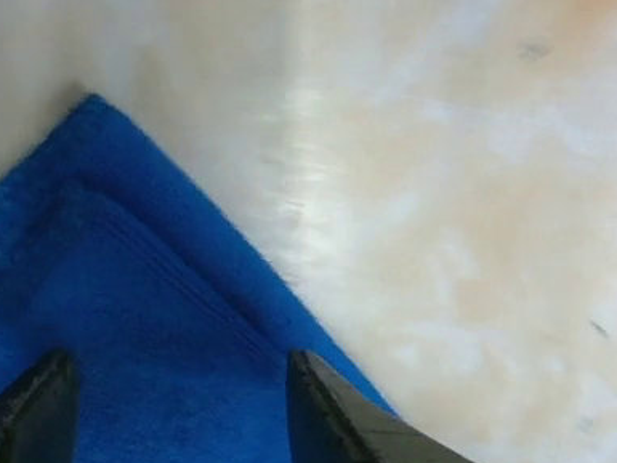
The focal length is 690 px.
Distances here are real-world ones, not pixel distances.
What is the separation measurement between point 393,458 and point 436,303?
9.7 cm

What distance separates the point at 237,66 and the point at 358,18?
2.9 centimetres

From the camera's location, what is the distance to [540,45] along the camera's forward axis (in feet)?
0.575

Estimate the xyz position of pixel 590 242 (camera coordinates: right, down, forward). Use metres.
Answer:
(0.072, 0.003, 0.197)

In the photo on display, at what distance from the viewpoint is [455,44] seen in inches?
6.57

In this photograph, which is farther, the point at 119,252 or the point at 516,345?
the point at 516,345

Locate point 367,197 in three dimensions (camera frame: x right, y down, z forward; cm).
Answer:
(1.3, -0.8, 16.9)

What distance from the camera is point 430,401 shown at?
192 mm

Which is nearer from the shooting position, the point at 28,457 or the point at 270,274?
the point at 28,457

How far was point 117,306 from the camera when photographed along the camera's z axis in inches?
5.67

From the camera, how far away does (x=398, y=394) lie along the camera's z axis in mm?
188

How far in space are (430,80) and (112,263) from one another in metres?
0.083

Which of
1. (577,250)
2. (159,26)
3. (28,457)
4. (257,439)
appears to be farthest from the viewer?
(577,250)

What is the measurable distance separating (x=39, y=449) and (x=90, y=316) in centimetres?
4.7

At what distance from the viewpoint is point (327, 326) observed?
6.85 inches

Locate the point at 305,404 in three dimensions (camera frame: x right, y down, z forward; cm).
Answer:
(-0.1, 3.2, 12.8)

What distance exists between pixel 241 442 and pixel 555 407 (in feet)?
0.319

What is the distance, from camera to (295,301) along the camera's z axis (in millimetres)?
164

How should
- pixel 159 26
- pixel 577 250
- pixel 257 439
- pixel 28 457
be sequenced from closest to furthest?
pixel 28 457 → pixel 159 26 → pixel 257 439 → pixel 577 250

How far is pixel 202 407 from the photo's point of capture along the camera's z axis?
156 mm

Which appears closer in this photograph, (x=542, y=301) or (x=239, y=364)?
(x=239, y=364)

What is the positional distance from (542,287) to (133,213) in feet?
0.369

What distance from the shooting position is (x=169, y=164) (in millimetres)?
144
